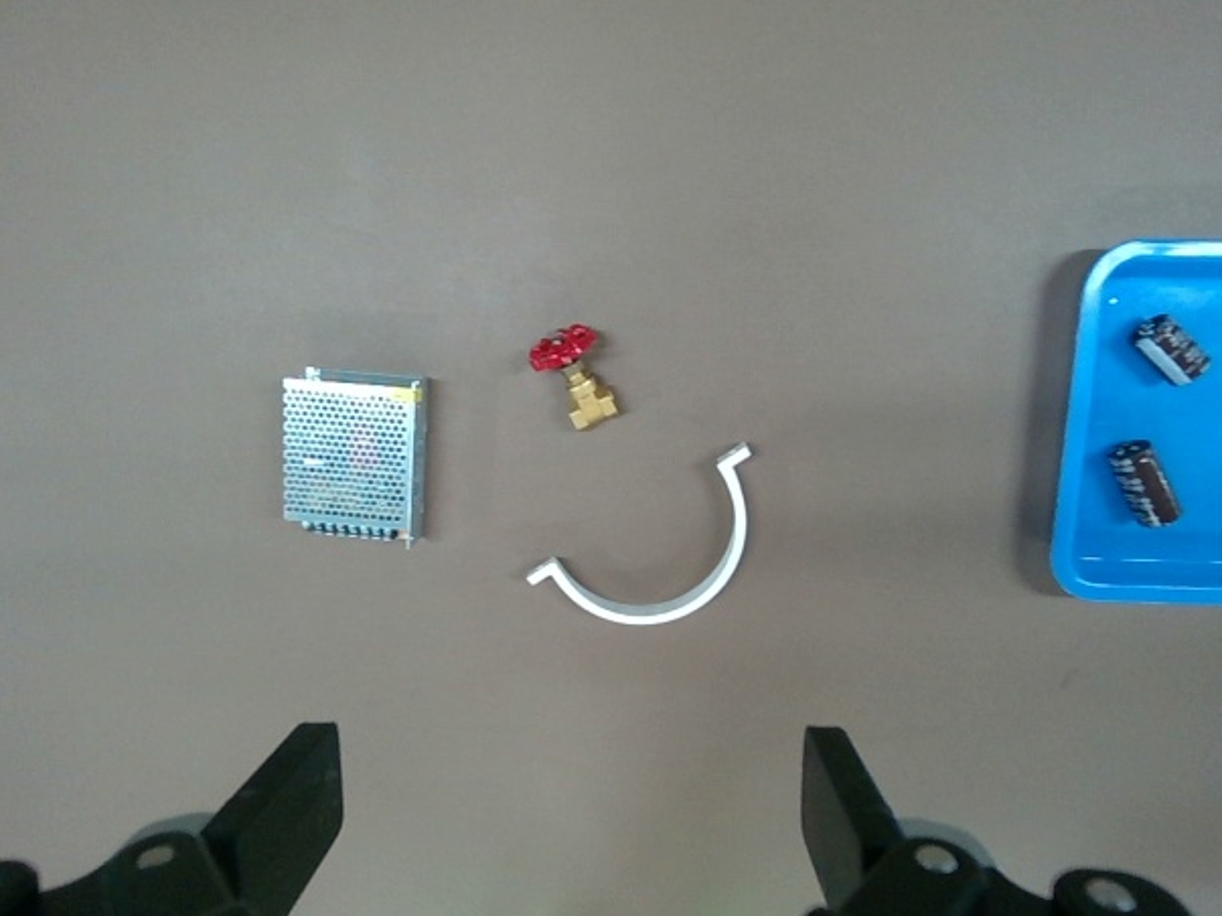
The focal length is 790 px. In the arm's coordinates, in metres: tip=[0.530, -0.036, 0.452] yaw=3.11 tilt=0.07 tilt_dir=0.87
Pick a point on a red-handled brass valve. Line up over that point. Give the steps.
Red-handled brass valve: at (562, 351)
Spot straight below the gripper: (633, 468)
Offset right in the picture ≈ -0.049 m
Offset up in the picture ≈ 0.091 m
Picture right, in the arm's axes = (cos(yaw), sin(yaw)) = (cos(3.11), sin(3.11)) = (-1.000, 0.032)
Picture up, in the arm's axes = (-sin(yaw), cos(yaw)) = (-0.032, -1.000)
Move = offset right · picture right + offset up · picture up = -0.049 · (-1.000, 0.032) + 0.091 · (-0.032, -1.000) = (0.046, -0.093) m
New position = tip + move = (0.530, -0.036) + (0.046, -0.093) = (0.576, -0.129) m
Length of the move = √(0.046² + (-0.093)²) = 0.104 m
Already lined up (within 0.02 m)? 0.104 ≥ 0.02, so no
